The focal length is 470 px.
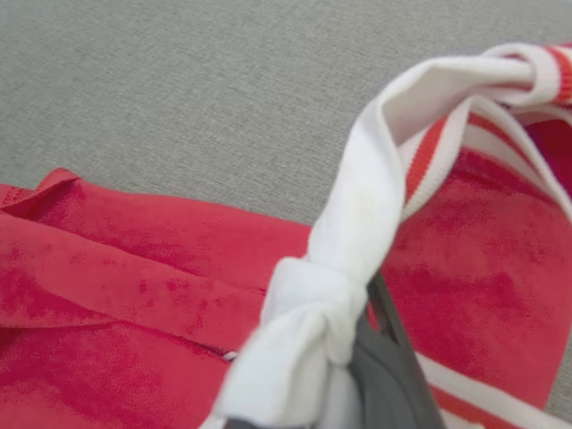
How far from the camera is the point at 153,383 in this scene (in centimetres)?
18.3

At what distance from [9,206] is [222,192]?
95 millimetres

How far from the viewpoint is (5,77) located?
31.1 cm

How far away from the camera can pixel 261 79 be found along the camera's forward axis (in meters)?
0.28

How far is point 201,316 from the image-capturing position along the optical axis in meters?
0.19

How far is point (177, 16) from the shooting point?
32.3 centimetres

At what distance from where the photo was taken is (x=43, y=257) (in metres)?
0.20

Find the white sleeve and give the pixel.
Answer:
(363, 186)

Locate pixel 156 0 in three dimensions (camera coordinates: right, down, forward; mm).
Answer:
(-87, -146, 336)

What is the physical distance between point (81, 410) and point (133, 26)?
0.24 m

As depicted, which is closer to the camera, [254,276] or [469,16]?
[254,276]

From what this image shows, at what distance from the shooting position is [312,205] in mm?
229

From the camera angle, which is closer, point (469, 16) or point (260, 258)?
point (260, 258)

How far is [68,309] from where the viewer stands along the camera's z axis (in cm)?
19.3

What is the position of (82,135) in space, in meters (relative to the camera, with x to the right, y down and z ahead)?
(-0.112, -0.043, 0.275)

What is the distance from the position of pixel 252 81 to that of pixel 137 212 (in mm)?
107

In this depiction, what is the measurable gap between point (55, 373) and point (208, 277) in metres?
0.07

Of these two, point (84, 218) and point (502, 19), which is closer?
point (84, 218)
